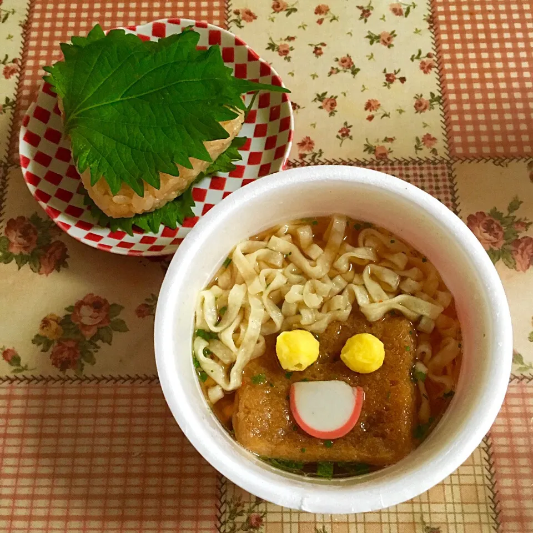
Compared with the red and white checkered bowl seen at (206, 194), is the fried tofu slice closer to the camera?

yes

The instant noodle cup or point (501, 97): which one is nearer the camera?

instant noodle cup

Point (159, 116) is how far from the camera, in inches? Just the number.

13.7

Which would the camera see as farther away: point (255, 134) or point (242, 437)?

point (255, 134)

how far is the red and white checkered bowl seen at (206, 194) from point (159, 116) in real life
Answer in inches. Just the number.

1.9

